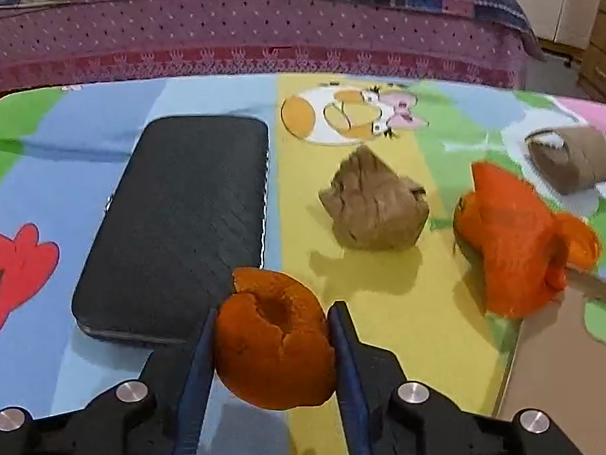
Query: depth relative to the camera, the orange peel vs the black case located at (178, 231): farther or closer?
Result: closer
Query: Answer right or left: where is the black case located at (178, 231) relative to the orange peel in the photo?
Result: left
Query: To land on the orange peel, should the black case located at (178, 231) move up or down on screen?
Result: down
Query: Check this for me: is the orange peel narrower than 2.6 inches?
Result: yes
